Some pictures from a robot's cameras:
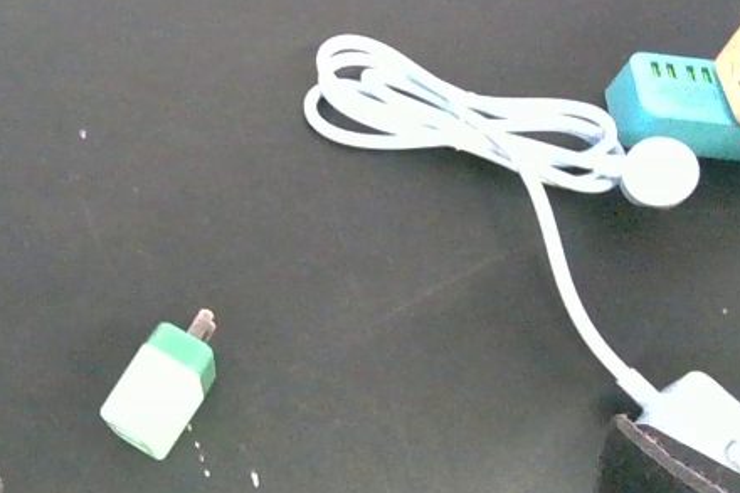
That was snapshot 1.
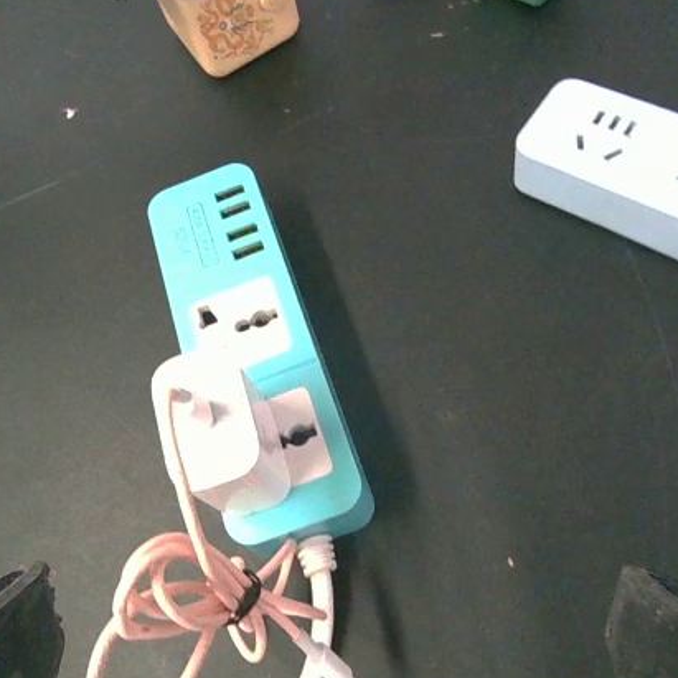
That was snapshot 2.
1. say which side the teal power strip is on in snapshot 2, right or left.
left
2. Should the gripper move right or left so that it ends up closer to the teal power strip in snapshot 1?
right
